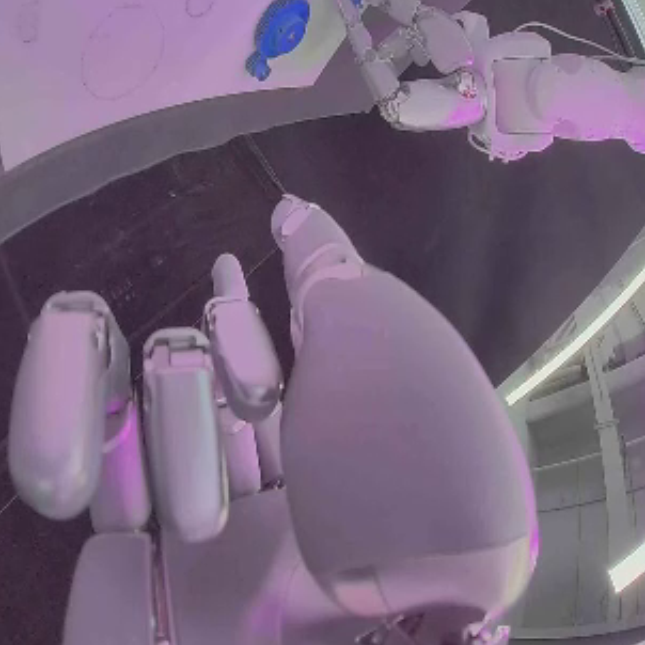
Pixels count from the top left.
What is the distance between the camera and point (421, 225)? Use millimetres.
841 millimetres
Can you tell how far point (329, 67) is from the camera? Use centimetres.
38.6 centimetres
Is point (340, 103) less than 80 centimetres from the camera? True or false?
true
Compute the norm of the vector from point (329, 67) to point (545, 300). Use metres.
0.921 metres
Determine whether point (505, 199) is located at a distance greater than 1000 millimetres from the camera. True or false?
false
